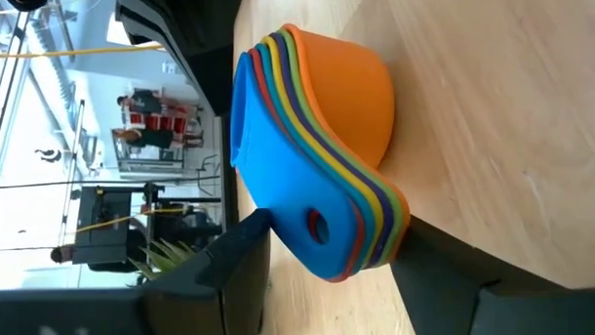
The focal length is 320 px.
Seen from the camera, point (94, 32) lies at a depth of 3.93m.
Point (385, 131) sits 0.15m from the camera.
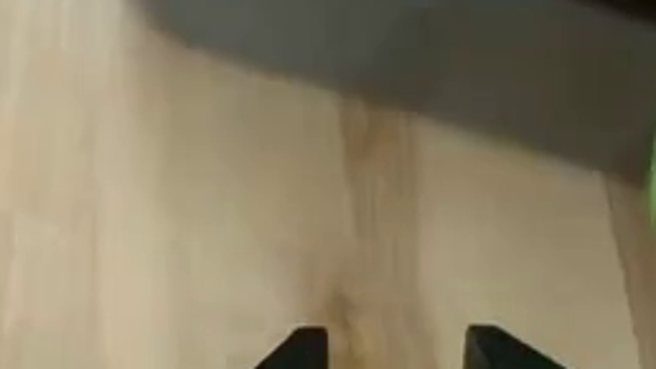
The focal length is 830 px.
Seen from the camera, point (255, 77) lies at a depth of 0.16m.
Point (504, 273) sits 0.15m from the camera.
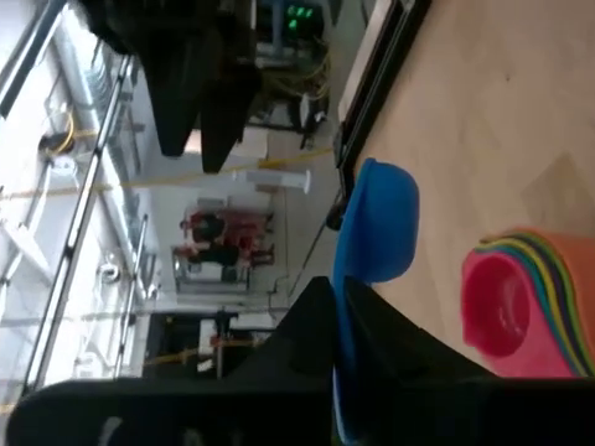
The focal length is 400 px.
Seen from the camera, point (585, 306) lies at a depth of 0.19m.
Point (161, 296) sits 4.63m from the camera.
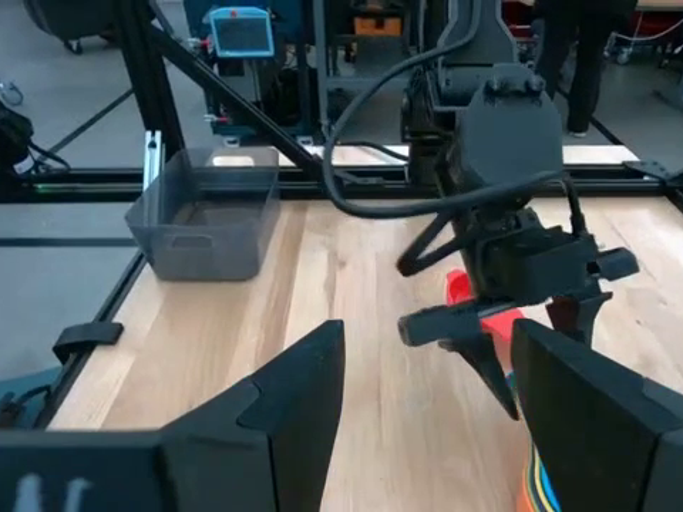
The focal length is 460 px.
Seen from the camera, point (279, 346) lies at a depth of 0.45m.
Point (53, 53) sits 4.72m from the camera.
